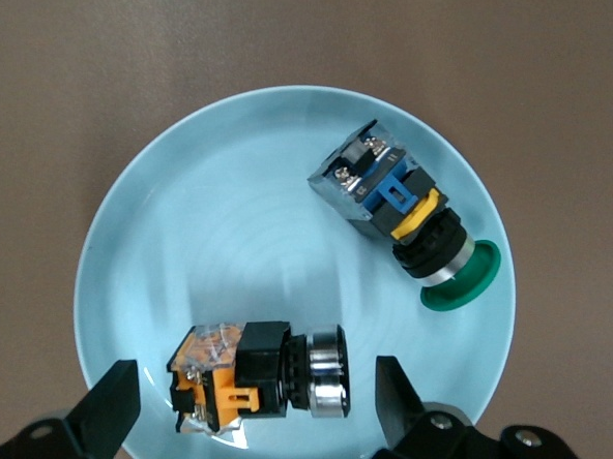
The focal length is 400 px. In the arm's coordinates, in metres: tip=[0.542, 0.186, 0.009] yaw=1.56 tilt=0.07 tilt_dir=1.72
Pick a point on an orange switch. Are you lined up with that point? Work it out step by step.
Orange switch: at (245, 376)
Going straight down, the gripper lands at: (259, 366)
Gap right in the image ≈ -0.005 m
Gap up in the image ≈ 0.006 m (as if seen from straight overhead; perspective puts the point's pixel below the landing spot)
Image right, in the arm's axes = (cos(yaw), sin(yaw)) = (cos(1.56), sin(1.56)) = (0.011, 1.000)
Image up, in the arm's axes = (-sin(yaw), cos(yaw)) = (-1.000, 0.011)
Move = gap right · image right + gap up · image up = -0.005 · (0.011, 1.000) + 0.006 · (-1.000, 0.011) = (-0.006, -0.005) m
Goal = tip + move = (0.542, 0.186) + (-0.006, -0.005) = (0.536, 0.181) m
Length of the move = √((-0.006)² + (-0.005)²) = 0.008 m
Lined up (within 0.02 m)? 0.008 < 0.02, so yes
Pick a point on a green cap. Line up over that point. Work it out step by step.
Green cap: at (470, 282)
Going straight down, the gripper lands at: (259, 366)
Gap right in the image ≈ 0.084 m
Gap up in the image ≈ 0.035 m
Image right, in the arm's axes = (cos(yaw), sin(yaw)) = (cos(1.56), sin(1.56)) = (0.011, 1.000)
Image up, in the arm's axes = (-sin(yaw), cos(yaw)) = (-1.000, 0.011)
Move = gap right · image right + gap up · image up = 0.084 · (0.011, 1.000) + 0.035 · (-1.000, 0.011) = (-0.034, 0.084) m
Goal = tip + move = (0.542, 0.186) + (-0.034, 0.084) = (0.508, 0.270) m
Length of the move = √((-0.034)² + 0.084²) = 0.091 m
Lined up already (within 0.02 m)? 0.091 ≥ 0.02, so no
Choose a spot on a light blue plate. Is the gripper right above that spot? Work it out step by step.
Light blue plate: at (168, 221)
Going straight down, the gripper lands at: (259, 366)
Gap right in the image ≈ -0.039 m
Gap up in the image ≈ 0.060 m
Image right, in the arm's axes = (cos(yaw), sin(yaw)) = (cos(1.56), sin(1.56)) = (0.011, 1.000)
Image up, in the arm's axes = (-sin(yaw), cos(yaw)) = (-1.000, 0.011)
Move = gap right · image right + gap up · image up = -0.039 · (0.011, 1.000) + 0.060 · (-1.000, 0.011) = (-0.060, -0.038) m
Goal = tip + move = (0.542, 0.186) + (-0.060, -0.038) = (0.482, 0.148) m
Length of the move = √((-0.060)² + (-0.038)²) = 0.071 m
Lined up (within 0.02 m)? 0.071 ≥ 0.02, so no
